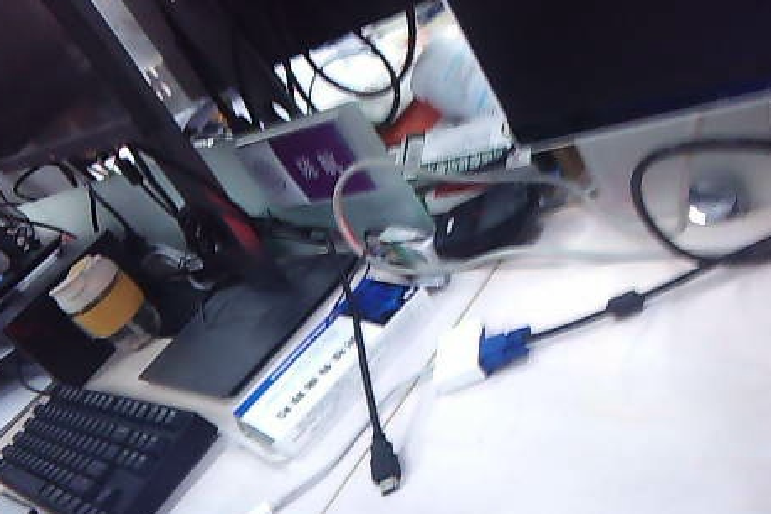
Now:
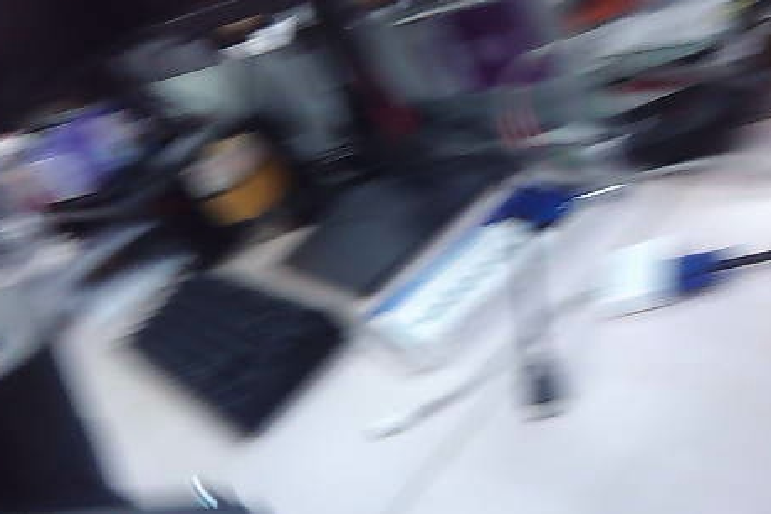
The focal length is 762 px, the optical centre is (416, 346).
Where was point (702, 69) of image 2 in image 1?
[497, 175]
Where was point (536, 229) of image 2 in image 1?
[379, 320]
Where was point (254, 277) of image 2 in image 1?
[115, 393]
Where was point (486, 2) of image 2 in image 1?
[308, 128]
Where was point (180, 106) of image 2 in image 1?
[29, 232]
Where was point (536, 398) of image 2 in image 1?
[378, 476]
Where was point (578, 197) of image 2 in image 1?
[407, 290]
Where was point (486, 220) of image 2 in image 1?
[334, 317]
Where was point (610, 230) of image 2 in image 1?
[437, 317]
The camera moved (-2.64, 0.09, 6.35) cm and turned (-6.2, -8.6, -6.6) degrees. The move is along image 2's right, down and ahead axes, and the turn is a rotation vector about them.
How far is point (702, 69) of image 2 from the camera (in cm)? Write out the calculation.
Same point in image 1: (497, 175)
Lens distortion: small
Corrected for the turn = (497, 175) rotated by (6.2, 8.6, 6.6) degrees = (645, 97)
Parallax in x = 645 - 702 = -57 px
Pixels from centre = 645 - 416 = 229 px
Depth = (focal length * move right - pixels from centre * move ahead) / parallax = (762 * (-2.64) - 229 * 6.35) / (-57) = (-2011.68 - 1454.15) / (-57) = -3465.83 / (-57) = 60.8 cm
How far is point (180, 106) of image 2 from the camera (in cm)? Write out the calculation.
Same point in image 1: (29, 232)
Lens distortion: small
Corrected for the turn = (29, 232) rotated by (6.2, 8.6, 6.6) degrees = (175, 119)
Parallax in y = 119 - 106 = 13 px
Pixels from centre = 119 - 346 = -227 px
Depth = (focal length * move down - pixels from centre * move ahead) / parallax = (762 * 0.09 - (-227) * 6.35) / 13 = (68.58 - (-1441.45)) / 13 = 1510.03 / 13 = 116.2 cm
